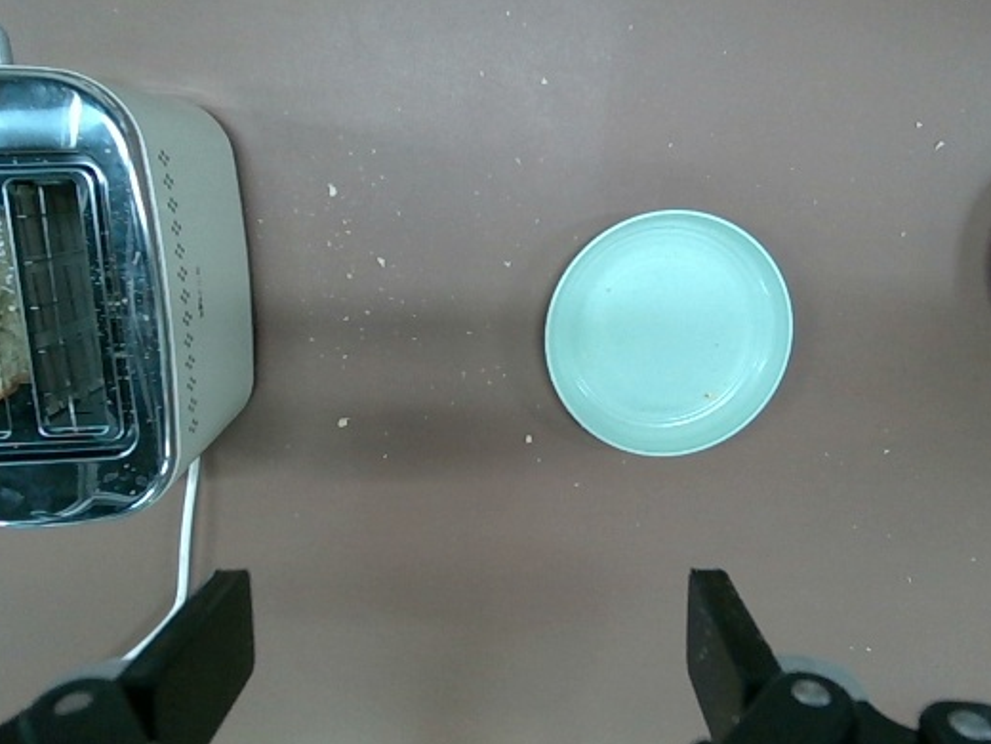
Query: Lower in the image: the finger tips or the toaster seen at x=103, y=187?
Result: the finger tips
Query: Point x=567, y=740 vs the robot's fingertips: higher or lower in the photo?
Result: lower
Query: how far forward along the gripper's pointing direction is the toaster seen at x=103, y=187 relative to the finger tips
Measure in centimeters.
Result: approx. 22.5 cm
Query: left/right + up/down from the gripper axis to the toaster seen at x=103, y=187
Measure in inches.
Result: left 8.1 in; up 4.1 in
